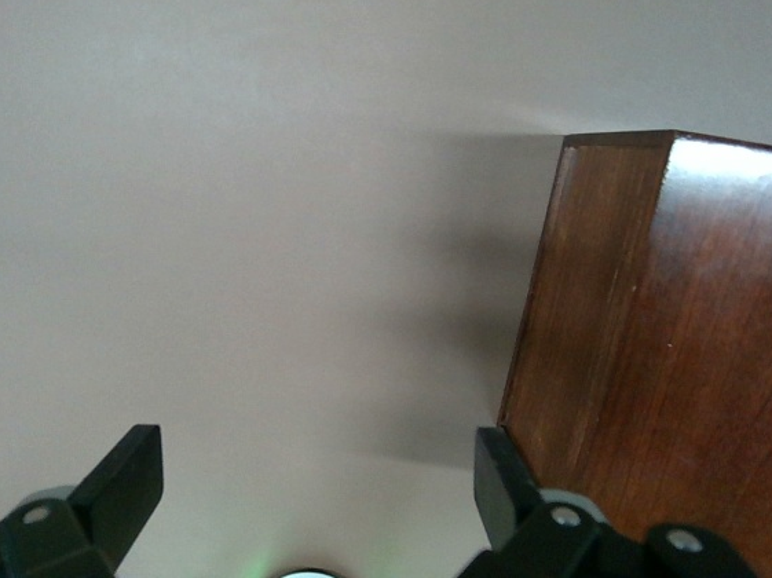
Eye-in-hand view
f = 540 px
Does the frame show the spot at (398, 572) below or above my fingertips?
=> Below.
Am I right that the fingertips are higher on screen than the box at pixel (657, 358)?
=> No.
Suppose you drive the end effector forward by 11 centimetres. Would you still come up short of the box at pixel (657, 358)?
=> Yes.
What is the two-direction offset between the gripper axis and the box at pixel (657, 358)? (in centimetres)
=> right 23.6 / down 3.5
